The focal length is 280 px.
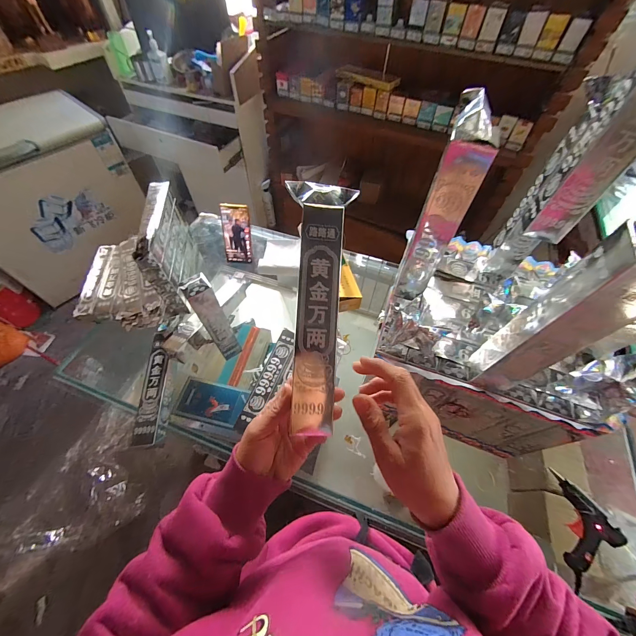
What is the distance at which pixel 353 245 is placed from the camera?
1734 millimetres

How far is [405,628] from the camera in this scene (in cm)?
20.2

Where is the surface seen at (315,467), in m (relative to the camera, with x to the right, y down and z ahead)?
(-0.006, 0.366, 0.688)

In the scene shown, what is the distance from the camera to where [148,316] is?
0.619 m

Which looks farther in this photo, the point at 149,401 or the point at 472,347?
the point at 149,401

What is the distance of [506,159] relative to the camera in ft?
3.813

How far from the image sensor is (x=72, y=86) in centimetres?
151.8

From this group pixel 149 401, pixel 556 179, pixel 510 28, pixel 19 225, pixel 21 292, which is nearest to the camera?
pixel 556 179

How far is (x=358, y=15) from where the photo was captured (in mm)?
1006

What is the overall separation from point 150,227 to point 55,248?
131.1 centimetres

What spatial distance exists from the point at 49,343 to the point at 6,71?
1334 millimetres

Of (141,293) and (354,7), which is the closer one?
(141,293)

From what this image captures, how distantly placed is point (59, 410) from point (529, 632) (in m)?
1.801

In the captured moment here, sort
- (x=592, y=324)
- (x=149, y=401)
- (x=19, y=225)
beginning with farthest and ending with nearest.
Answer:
1. (x=19, y=225)
2. (x=149, y=401)
3. (x=592, y=324)

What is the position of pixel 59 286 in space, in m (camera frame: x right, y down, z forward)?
(-1.363, -0.168, 1.482)

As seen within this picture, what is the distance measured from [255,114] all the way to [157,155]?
587 mm

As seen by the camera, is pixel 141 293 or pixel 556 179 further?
pixel 141 293

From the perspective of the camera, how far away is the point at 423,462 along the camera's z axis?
232 millimetres

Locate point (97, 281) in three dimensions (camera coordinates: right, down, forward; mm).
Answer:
(-536, -88, 683)

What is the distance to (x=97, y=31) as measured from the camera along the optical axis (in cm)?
141.7

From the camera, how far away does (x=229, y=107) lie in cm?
131.3

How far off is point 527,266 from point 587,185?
0.208m

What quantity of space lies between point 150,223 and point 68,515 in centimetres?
119.6
